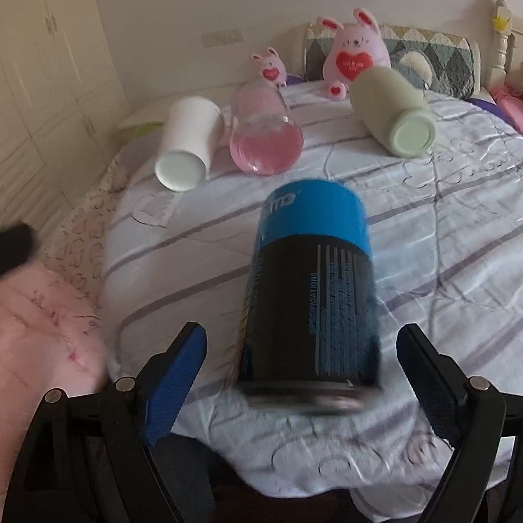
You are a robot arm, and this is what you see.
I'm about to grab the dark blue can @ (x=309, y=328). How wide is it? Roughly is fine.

I'd say 56 mm.

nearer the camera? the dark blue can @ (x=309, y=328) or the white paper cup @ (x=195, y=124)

The dark blue can is nearer the lens.

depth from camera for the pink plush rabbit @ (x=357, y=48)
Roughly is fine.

I'd estimate 346 mm.

